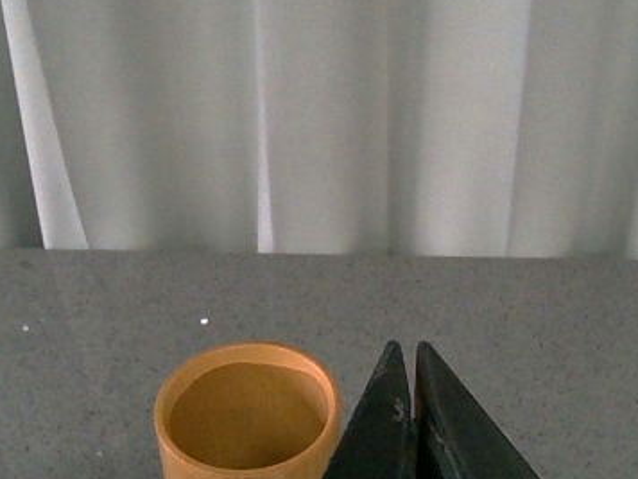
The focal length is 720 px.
1. How much greater is the camera distance to the spot at pixel (31, 400) than to the spot at pixel (192, 409)? [centimeters]
About 16 cm.
2. ok so the spot at pixel (585, 17) and the spot at pixel (499, 284), which one is further away from the camera in this shot
The spot at pixel (499, 284).
3. So how far is the spot at pixel (613, 314) from the spot at pixel (192, 409)? [centimeters]
About 37 cm.
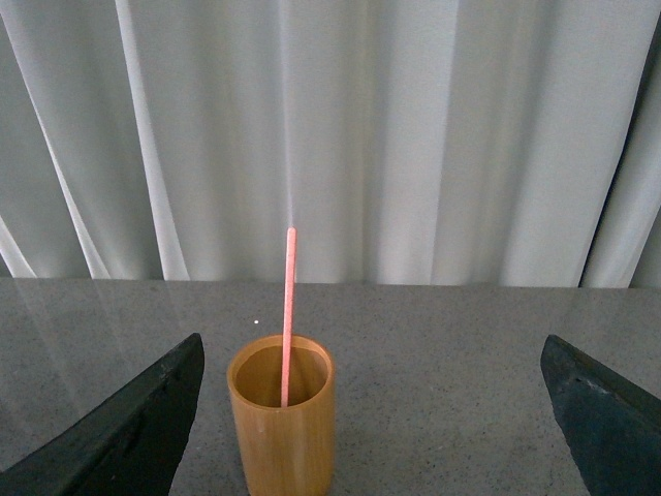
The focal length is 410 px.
4. ok so the spot at pixel (296, 336) and the spot at pixel (439, 40), which one is further away from the camera in this shot
The spot at pixel (439, 40).
5. So how far is the spot at pixel (325, 307) from the spot at pixel (595, 35)? [centimeters]
About 46 cm.
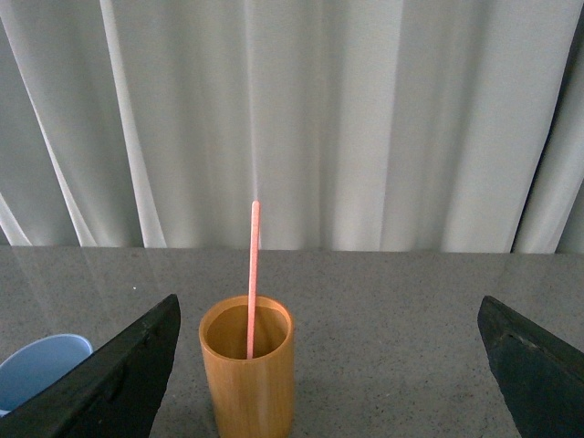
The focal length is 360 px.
6. So how far is the spot at pixel (119, 96) from the spot at pixel (44, 87)? [centimeters]
About 11 cm.
